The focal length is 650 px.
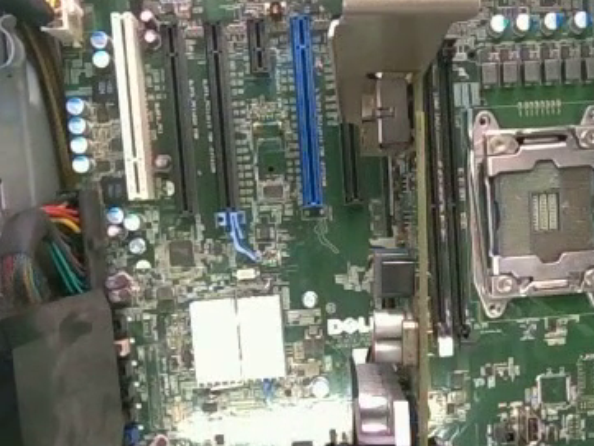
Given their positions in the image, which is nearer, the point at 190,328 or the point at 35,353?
the point at 35,353

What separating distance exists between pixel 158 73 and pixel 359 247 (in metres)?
0.128

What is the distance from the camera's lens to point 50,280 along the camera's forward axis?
27.8 cm

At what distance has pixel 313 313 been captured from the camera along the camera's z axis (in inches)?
12.74

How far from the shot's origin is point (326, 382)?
323mm

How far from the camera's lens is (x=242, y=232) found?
323 millimetres

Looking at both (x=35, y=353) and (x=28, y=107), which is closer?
(x=35, y=353)

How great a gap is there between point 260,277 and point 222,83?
0.311 feet

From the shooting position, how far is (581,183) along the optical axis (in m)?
0.316

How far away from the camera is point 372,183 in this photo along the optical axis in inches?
12.63

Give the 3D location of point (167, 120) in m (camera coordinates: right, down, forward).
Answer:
(-0.062, -0.049, 0.325)

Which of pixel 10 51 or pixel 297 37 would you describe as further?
pixel 297 37

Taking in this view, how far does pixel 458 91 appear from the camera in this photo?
1.050 feet

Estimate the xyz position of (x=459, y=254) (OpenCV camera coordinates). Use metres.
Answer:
(0.081, 0.016, 0.318)

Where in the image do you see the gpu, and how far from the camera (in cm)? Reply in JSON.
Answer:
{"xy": [384, 427], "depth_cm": 12.7}

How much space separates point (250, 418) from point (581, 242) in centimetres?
19.0

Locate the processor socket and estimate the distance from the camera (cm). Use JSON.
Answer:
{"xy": [538, 211], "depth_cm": 31.7}

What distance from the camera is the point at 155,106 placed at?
12.79 inches

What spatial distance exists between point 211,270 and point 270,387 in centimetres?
6.6
